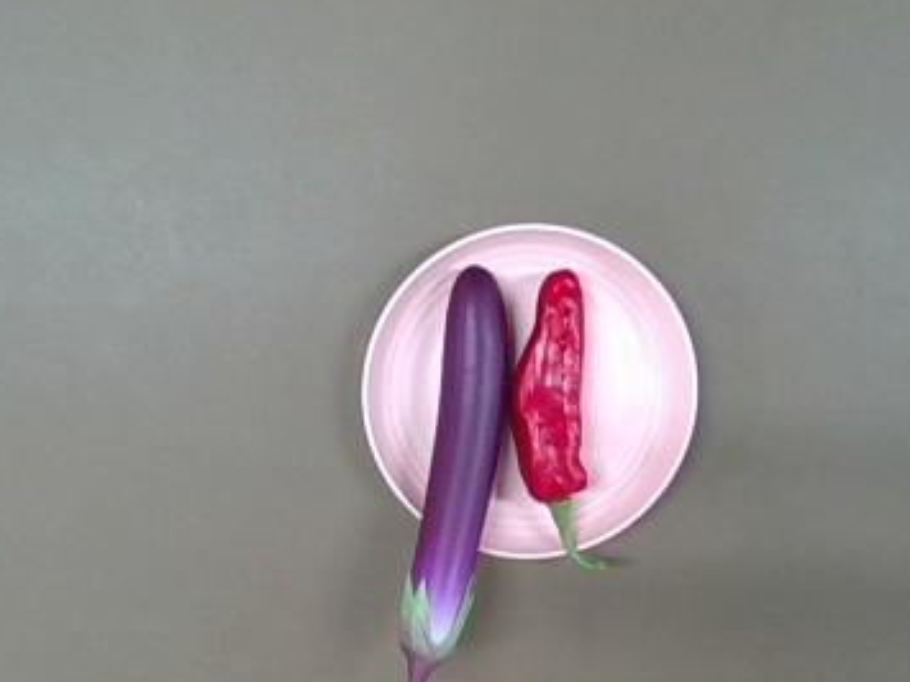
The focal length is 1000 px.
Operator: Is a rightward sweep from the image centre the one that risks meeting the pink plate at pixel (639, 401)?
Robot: Yes
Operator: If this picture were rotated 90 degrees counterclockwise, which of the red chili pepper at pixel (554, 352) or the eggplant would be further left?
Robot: The red chili pepper
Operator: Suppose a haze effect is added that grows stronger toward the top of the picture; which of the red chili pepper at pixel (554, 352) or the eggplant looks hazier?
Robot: The red chili pepper
